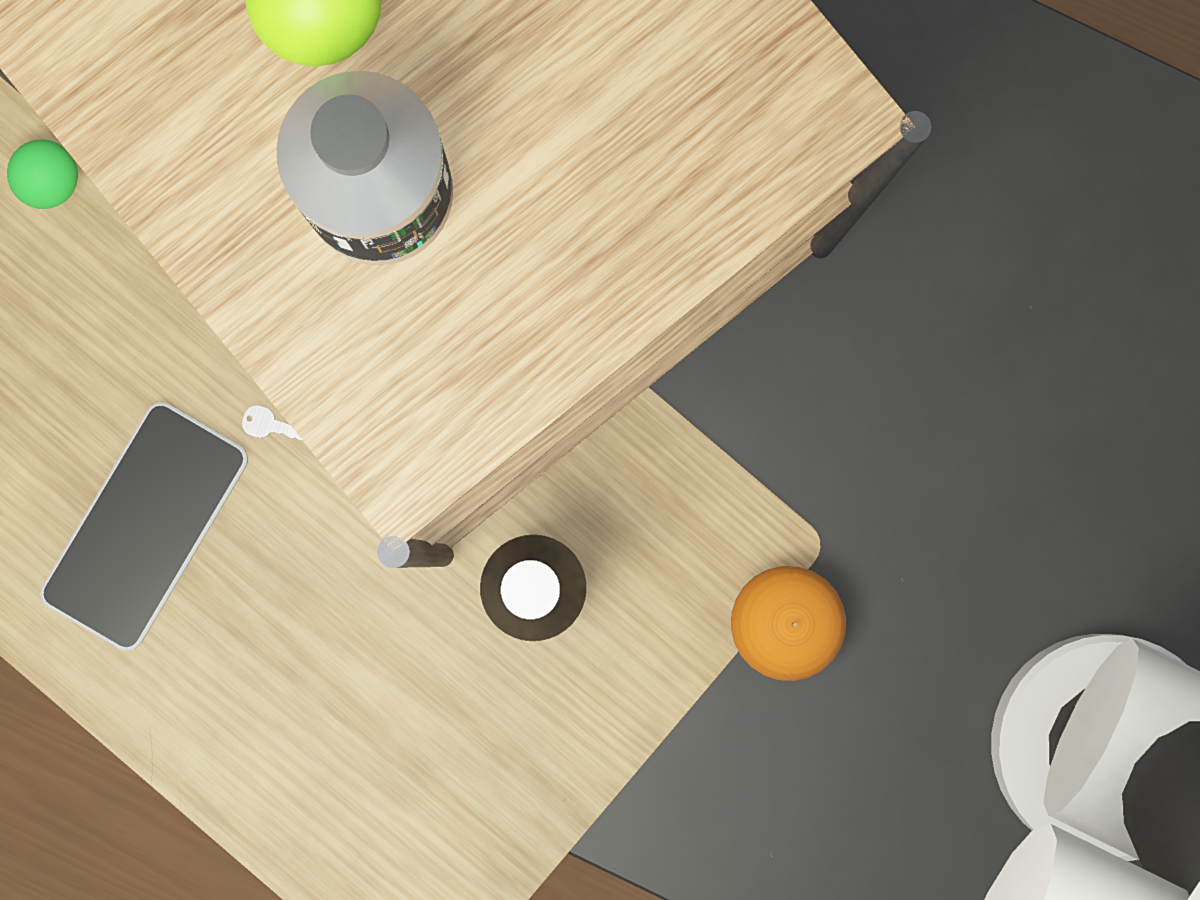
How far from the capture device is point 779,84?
1027mm

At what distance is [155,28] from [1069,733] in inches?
24.39

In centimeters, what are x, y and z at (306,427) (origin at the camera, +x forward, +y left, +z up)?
(101.6, 13.2, 1.0)

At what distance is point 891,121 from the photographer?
1.027 meters

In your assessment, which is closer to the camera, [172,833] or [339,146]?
[339,146]

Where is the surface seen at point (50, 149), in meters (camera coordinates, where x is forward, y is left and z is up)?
(1.376, 0.335, 0.183)

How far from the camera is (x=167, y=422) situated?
4.582ft

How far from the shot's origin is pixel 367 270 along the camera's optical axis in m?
1.020

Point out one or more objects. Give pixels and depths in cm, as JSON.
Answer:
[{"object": "phone", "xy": [144, 526], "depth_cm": 139.3}, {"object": "bottle", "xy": [366, 167], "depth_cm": 88.6}]

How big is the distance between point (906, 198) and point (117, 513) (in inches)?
20.88

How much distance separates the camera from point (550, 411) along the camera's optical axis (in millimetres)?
1018

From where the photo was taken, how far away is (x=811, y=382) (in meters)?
1.414

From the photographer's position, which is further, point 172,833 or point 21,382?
point 172,833

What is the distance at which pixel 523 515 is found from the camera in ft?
4.609

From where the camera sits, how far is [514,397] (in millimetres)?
1018

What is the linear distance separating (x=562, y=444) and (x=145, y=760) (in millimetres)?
324

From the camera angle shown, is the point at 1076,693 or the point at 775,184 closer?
the point at 775,184

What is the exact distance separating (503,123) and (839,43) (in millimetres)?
158
